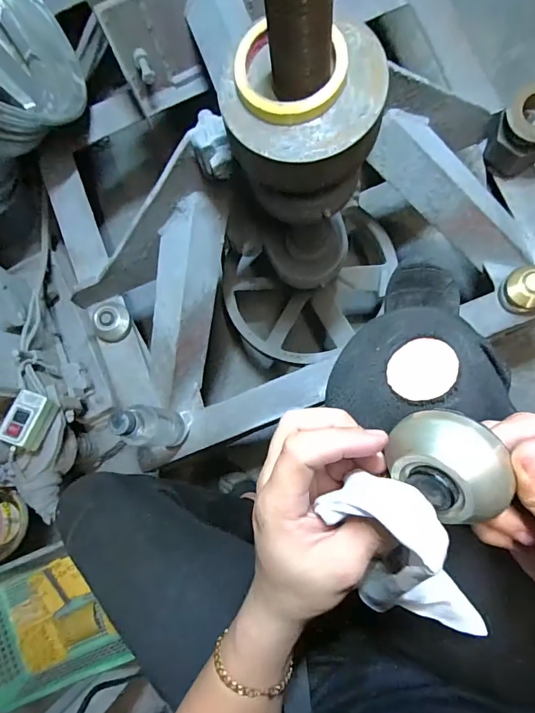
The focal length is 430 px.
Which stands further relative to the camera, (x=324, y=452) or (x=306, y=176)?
(x=306, y=176)

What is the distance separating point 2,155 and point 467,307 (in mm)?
751

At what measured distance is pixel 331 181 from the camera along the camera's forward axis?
41.9 centimetres

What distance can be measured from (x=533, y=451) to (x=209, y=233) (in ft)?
1.661

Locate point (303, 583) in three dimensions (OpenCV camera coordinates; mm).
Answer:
(20, 124, 217)

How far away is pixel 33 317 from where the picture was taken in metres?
0.735

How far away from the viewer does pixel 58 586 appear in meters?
0.706

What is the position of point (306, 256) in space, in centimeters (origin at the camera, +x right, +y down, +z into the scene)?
(6.0, -14.2, 65.7)

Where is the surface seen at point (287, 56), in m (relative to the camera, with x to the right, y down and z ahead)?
(0.017, -0.232, 0.367)

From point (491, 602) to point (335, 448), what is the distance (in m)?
0.175

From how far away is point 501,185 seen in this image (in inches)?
27.19

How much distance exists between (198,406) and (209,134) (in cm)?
37.2

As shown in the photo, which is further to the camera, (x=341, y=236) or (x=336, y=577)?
(x=341, y=236)

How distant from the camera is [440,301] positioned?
2.030 feet

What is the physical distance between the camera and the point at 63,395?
2.341 feet

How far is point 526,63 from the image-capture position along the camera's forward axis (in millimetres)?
1012

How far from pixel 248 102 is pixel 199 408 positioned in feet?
1.395

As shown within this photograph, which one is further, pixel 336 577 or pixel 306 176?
pixel 306 176

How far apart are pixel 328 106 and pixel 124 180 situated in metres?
0.880

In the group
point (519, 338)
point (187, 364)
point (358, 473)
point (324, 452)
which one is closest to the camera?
point (324, 452)

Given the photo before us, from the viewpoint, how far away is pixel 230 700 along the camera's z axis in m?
0.271

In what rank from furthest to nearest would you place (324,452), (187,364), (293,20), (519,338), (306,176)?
(519,338) > (187,364) > (306,176) > (293,20) > (324,452)

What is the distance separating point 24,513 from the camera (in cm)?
70.4
